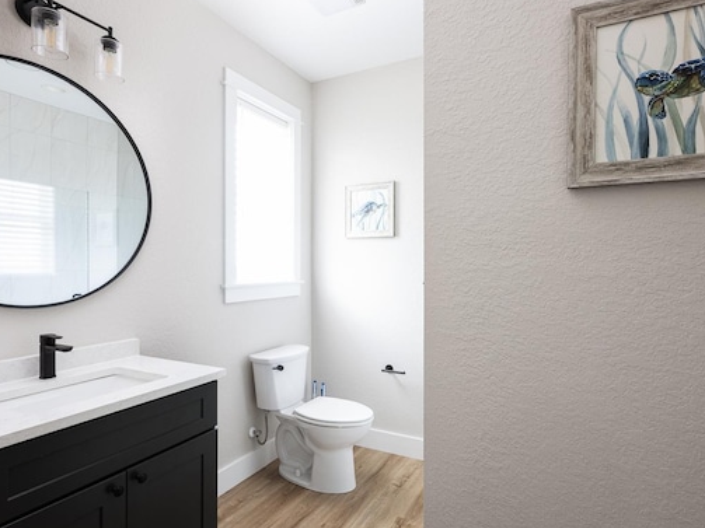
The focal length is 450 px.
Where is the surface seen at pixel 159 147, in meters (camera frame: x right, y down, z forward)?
(-0.92, -0.56, 2.20)

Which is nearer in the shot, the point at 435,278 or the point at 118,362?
the point at 435,278

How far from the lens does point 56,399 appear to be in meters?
1.64

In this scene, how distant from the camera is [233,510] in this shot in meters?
2.34

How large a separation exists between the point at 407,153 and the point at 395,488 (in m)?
2.07

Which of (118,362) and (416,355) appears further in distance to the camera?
(416,355)

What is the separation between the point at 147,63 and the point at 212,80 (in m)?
0.40

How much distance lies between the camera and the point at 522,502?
1.02 m

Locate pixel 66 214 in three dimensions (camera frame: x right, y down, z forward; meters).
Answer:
(-1.13, -0.19, 1.83)

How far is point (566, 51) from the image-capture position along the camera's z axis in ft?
3.19

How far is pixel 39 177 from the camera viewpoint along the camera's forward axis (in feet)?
5.74

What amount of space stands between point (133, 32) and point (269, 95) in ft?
3.11

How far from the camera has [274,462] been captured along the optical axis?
290cm

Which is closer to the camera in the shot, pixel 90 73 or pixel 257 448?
pixel 90 73

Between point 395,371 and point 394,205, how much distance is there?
1.13 m

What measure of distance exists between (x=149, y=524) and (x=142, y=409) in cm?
40

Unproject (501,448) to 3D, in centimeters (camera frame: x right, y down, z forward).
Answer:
(35, 43, 104)

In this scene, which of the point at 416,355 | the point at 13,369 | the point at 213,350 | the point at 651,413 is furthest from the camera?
the point at 416,355

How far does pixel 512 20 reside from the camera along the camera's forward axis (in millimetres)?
1028

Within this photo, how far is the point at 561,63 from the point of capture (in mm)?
978

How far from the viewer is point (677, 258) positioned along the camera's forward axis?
34.8 inches

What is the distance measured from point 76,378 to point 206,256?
0.91 meters

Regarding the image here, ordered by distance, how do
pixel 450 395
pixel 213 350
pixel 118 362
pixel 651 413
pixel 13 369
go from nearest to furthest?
1. pixel 651 413
2. pixel 450 395
3. pixel 13 369
4. pixel 118 362
5. pixel 213 350
